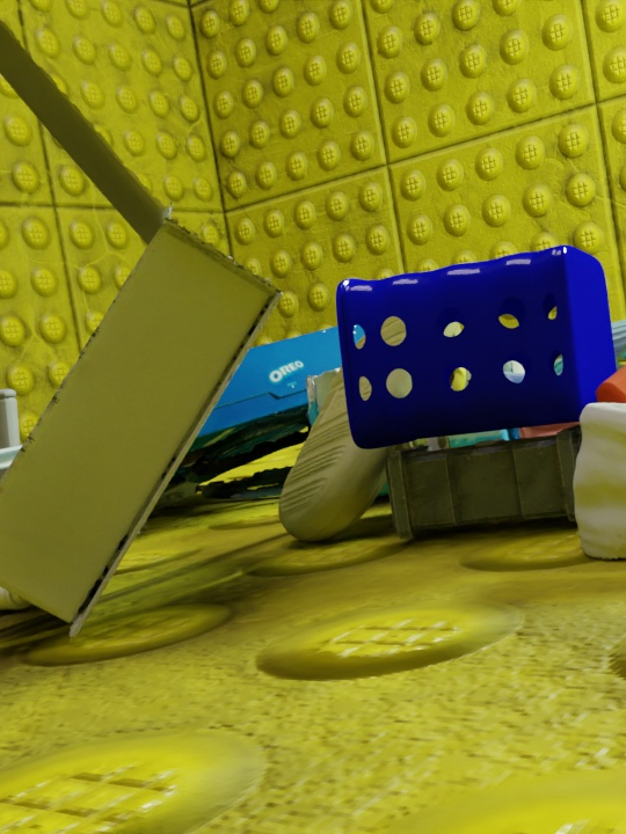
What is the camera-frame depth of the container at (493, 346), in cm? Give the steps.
Opposite edges: (341, 364), (612, 327)
Real size parallel to the image plane ≈ 13.4 cm
Apparent size = √((612 - 341)² + (364 - 327)²) = 274 px
Focal length ≈ 1060 px
Depth = focal length · real size / apparent size = 1060 · 13.4 / 274 = 51.8 cm
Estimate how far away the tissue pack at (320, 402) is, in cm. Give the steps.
Opposite edges: (322, 372), (514, 439)
Real size parallel to the image plane ≈ 13.9 cm
Apparent size = √((514 - 322)² + (439 - 372)²) = 203 px
Depth = focal length · real size / apparent size = 1060 · 13.9 / 203 = 72.6 cm
